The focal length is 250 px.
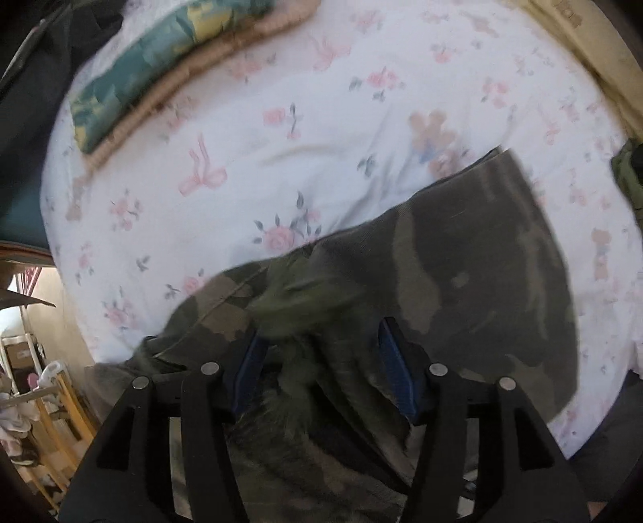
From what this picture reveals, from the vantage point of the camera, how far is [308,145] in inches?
7.30

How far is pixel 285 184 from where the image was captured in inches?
7.25

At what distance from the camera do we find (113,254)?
0.189m

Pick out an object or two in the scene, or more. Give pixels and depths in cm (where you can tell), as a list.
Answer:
- tan knitted blanket [185, 70]: 17.6 cm
- green patterned cushion [160, 60]
- pants [461, 262]

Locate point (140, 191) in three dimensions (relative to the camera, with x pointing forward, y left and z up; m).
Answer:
(0.192, 0.183, 0.069)

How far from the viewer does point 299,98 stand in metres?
0.188

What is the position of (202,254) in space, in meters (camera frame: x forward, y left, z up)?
(0.184, 0.098, 0.004)

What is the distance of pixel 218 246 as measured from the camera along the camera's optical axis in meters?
0.184

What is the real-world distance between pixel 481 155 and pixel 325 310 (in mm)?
186

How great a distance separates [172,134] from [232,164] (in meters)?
0.090

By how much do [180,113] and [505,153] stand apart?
322 millimetres

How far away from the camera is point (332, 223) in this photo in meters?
0.178

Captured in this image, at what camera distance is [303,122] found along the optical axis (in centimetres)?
18.7

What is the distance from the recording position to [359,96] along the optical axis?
0.184 metres

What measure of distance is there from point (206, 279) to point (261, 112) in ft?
0.500
